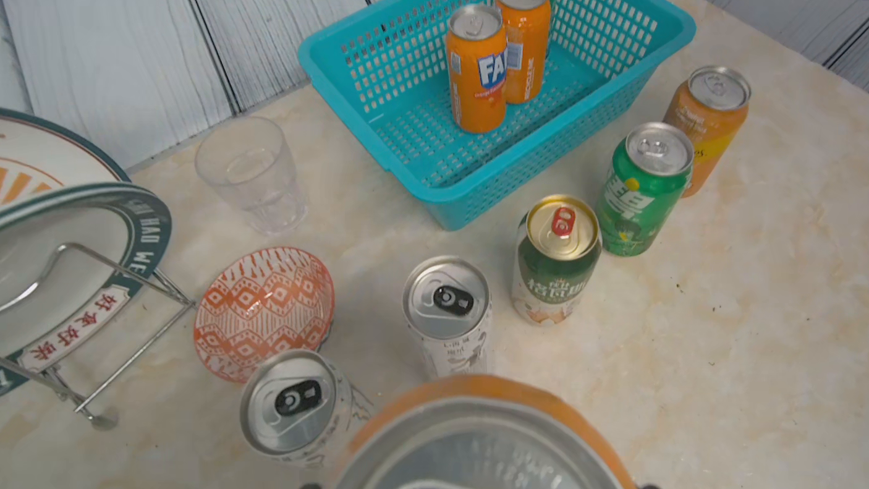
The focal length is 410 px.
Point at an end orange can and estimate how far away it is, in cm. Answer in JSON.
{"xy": [474, 23], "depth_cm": 41.1}
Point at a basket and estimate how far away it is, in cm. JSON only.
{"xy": [376, 64], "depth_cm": 48.0}
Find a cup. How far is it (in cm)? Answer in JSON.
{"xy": [244, 162], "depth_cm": 41.4}
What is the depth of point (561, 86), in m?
0.53
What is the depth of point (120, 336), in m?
0.39
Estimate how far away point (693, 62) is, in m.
0.56
